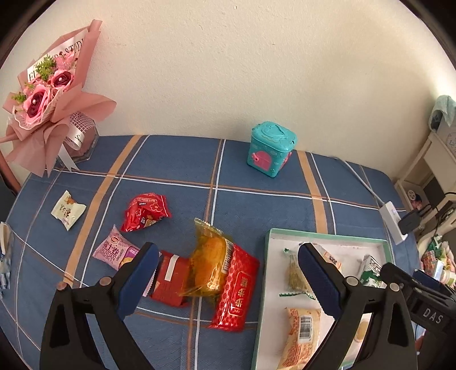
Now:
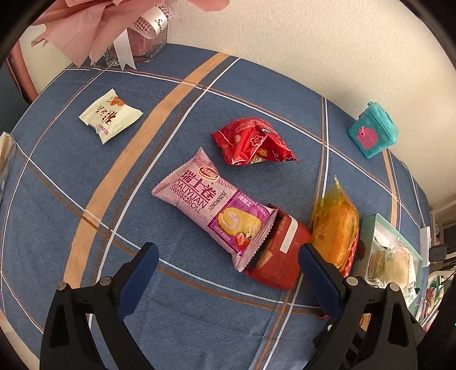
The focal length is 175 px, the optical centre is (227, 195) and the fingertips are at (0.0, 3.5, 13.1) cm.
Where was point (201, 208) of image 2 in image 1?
[113, 260]
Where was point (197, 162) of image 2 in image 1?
[110, 234]
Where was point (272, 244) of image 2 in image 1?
[159, 276]
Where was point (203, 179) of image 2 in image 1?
[112, 244]
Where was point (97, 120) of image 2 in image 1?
[61, 215]
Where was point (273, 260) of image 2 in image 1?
[161, 287]
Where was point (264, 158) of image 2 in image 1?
[153, 219]
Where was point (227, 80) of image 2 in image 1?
[135, 163]
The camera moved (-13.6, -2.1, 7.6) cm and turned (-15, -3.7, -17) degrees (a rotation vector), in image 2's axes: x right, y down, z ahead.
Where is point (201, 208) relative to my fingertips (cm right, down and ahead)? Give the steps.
Same point in image 1: (113, 260)
Lens distortion: too large to triangulate
Depth by eye: about 13.7 cm
Right of the camera = (x - centre x) * depth / focal length = (201 - 227) * 13.7 / 175 = -2.0 cm
Down from the camera = (y - centre y) * depth / focal length = (208 - 195) * 13.7 / 175 = 1.0 cm
From the fingertips = (right, down, depth) - fingertips = (-2.0, 1.0, 13.7) - (0.0, 3.5, 13.1) = (-2.0, -2.5, 0.6) cm
Between the fingers? no
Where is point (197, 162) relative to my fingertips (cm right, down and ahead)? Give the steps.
Same point in image 1: (110, 234)
Lens distortion: too large to triangulate
Depth by eye: about 15.3 cm
Right of the camera = (x - centre x) * depth / focal length = (197 - 227) * 15.3 / 175 = -2.6 cm
Down from the camera = (y - centre y) * depth / focal length = (162 - 195) * 15.3 / 175 = -2.9 cm
From the fingertips = (right, down, depth) - fingertips = (-2.6, -2.9, 15.3) - (0.0, 3.5, 13.1) = (-2.6, -6.4, 2.2) cm
Between the fingers? no
